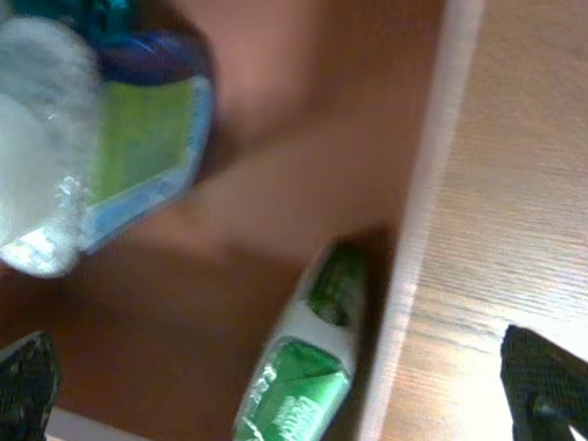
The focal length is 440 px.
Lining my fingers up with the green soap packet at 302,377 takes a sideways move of 1 cm right.
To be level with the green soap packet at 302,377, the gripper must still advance 3 cm.
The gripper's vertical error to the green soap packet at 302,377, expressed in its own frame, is 4 cm down.
